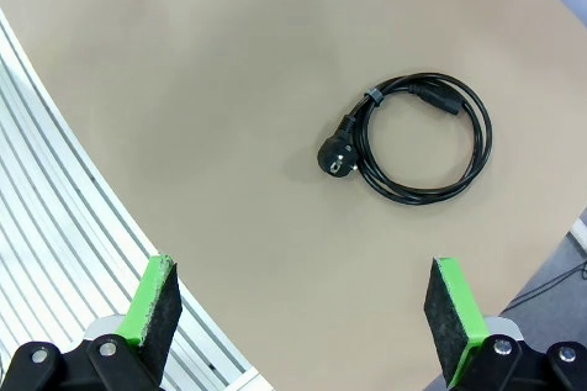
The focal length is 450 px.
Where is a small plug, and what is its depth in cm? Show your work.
Pixel: (338, 156)
Edge pixels: (320, 148), (353, 145)
Size in pixels = sqrt((353 - 320)^2 + (148 - 145)^2) = 33 px
Actual size: about 3.3 cm
Depth = focal length * actual size / size in pixels = 450 * 3.3 / 33 = 45.0 cm
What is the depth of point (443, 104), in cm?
46.4
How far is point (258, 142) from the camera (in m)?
0.477
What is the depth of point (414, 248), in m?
0.444
